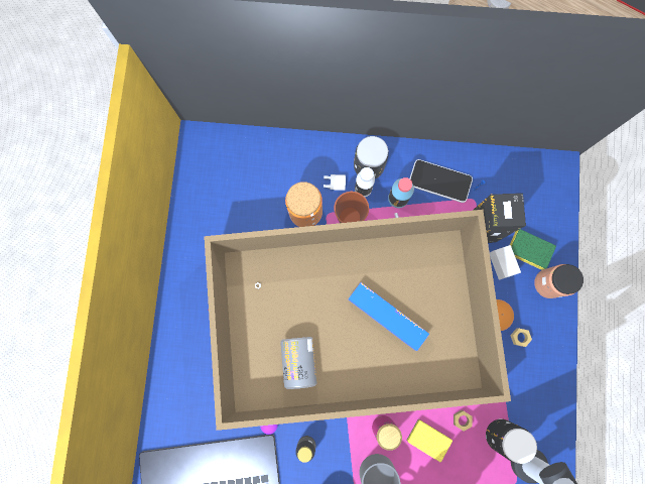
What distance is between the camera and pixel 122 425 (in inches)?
47.03

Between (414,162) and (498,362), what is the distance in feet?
1.710

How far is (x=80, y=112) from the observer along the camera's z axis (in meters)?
2.179

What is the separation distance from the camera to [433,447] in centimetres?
127.1

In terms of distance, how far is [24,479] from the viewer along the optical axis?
1961 mm

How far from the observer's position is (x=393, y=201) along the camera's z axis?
1.345 metres

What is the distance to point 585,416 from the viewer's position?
1.976 meters

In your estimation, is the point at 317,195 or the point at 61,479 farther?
the point at 317,195

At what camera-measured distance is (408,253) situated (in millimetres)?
1366

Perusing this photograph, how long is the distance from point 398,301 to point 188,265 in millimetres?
513

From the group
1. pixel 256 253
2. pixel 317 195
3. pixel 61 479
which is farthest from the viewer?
pixel 256 253

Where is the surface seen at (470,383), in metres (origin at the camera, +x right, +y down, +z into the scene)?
(0.343, 0.329, 1.315)

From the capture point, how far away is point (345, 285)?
1.355 m

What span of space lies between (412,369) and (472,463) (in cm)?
24.6

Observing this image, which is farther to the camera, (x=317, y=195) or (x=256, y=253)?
(x=256, y=253)

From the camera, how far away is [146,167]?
1.210 metres

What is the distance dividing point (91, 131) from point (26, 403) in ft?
3.355

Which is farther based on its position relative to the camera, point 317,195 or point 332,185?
point 332,185

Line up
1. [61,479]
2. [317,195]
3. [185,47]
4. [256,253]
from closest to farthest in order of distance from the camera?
[61,479], [185,47], [317,195], [256,253]

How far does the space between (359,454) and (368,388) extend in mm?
148

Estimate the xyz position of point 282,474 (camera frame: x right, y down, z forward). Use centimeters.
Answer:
(-9.1, 53.0, 128.9)

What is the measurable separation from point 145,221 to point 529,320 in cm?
91.3

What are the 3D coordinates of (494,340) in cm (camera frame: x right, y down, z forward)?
(35.8, 20.5, 117.8)
